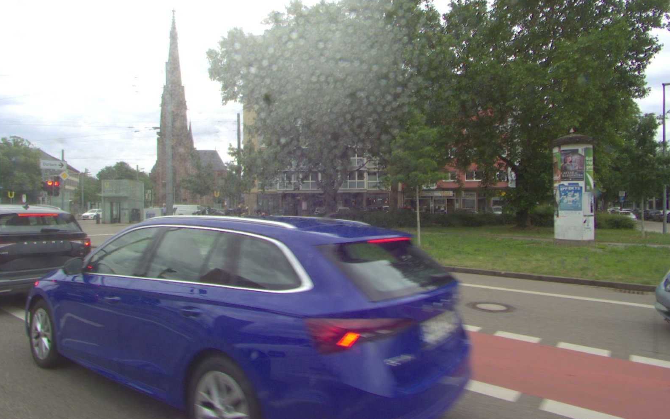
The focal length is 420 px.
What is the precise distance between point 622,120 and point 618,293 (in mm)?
19524

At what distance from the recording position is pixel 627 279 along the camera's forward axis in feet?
30.6

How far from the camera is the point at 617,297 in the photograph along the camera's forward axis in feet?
26.0

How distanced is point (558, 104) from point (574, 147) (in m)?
6.32

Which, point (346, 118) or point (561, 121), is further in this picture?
point (346, 118)

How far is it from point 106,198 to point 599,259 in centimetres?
4211

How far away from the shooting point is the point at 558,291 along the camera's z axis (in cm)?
845

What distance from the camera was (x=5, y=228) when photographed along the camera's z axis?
5.95m

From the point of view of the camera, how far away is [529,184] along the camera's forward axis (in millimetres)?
27053

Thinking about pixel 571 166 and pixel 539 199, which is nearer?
pixel 571 166

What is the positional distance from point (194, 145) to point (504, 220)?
938 inches

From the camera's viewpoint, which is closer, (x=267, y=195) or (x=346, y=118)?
(x=346, y=118)

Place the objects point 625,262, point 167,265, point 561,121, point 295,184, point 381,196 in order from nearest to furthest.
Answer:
point 167,265 < point 625,262 < point 561,121 < point 295,184 < point 381,196

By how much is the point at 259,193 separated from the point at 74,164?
70.5ft

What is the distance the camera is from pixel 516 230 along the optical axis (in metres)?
27.9

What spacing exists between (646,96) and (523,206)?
902 centimetres

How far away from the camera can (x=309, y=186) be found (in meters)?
52.1

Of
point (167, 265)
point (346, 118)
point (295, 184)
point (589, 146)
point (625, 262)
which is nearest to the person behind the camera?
point (167, 265)

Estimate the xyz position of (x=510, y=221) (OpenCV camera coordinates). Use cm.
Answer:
(1295, 86, 3157)

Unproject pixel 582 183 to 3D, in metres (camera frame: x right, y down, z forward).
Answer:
(9.44, -0.96, 16.46)

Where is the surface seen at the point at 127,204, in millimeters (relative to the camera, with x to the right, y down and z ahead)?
(-20944, -495, 41257)

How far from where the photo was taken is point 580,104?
20.6m

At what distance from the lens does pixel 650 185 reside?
20.6 metres
